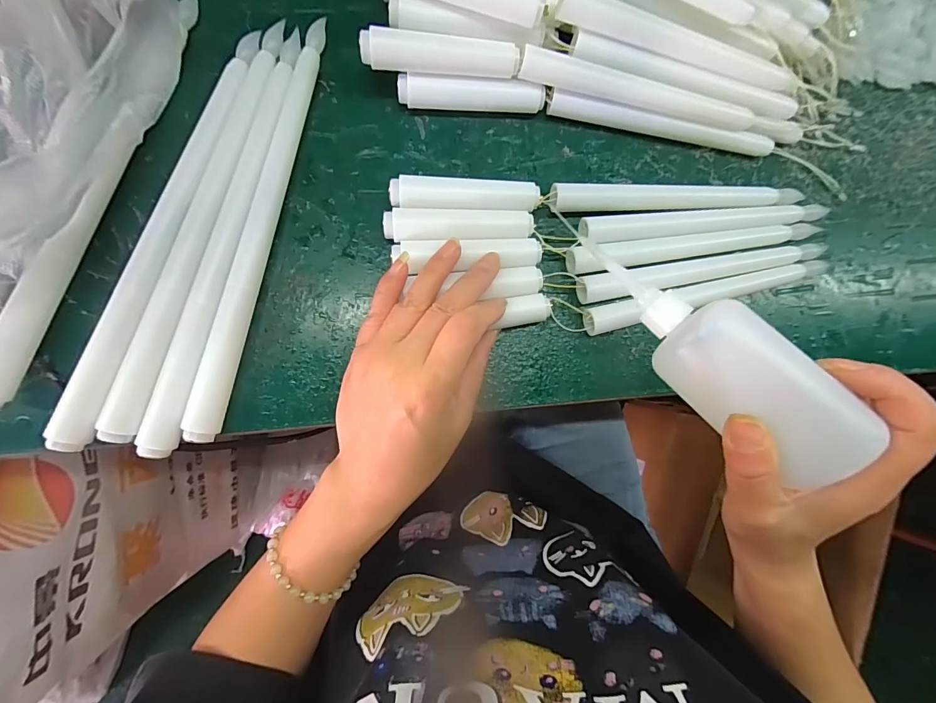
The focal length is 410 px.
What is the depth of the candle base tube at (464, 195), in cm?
24.7
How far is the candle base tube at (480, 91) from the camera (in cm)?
24.8
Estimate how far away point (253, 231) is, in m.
0.23
